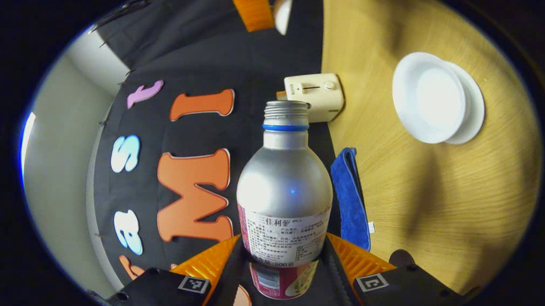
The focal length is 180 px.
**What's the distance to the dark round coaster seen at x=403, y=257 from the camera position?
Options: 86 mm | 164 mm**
164 mm

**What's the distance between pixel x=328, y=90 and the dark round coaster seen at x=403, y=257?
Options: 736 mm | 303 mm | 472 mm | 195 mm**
472 mm

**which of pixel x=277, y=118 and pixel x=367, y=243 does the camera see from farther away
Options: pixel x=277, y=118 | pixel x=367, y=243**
pixel x=367, y=243

